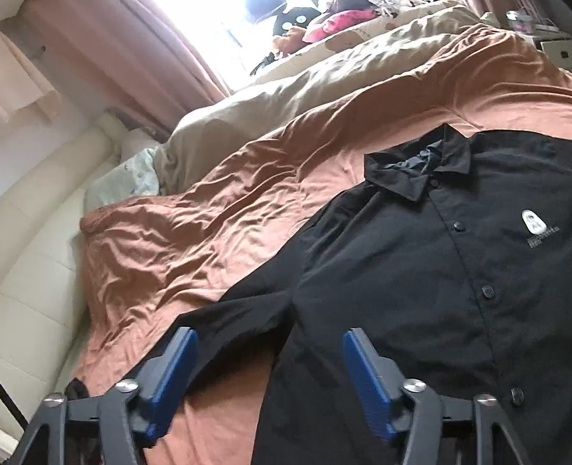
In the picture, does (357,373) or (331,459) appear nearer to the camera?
(357,373)

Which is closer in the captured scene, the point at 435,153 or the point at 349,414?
the point at 349,414

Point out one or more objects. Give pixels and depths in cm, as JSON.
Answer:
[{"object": "collar", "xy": [419, 168], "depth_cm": 34.5}]

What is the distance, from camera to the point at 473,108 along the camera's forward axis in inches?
14.57

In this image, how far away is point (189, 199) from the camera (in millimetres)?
631

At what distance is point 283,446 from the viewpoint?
182 millimetres

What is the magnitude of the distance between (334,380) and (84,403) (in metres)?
0.202

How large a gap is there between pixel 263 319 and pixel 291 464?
0.494 ft

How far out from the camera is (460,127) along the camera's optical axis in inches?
14.26

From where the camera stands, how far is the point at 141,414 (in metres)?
0.059

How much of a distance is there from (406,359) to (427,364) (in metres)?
0.018

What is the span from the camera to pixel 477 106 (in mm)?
367

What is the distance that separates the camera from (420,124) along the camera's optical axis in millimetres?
430

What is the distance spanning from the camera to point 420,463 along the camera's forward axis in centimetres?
3.9

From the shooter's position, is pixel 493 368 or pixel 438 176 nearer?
pixel 493 368

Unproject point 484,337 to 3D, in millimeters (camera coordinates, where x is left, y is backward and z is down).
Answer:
(-162, -168, 78)

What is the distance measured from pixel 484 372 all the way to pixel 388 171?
0.281 meters

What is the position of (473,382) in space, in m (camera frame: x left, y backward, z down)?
(-0.144, -0.149, 0.106)
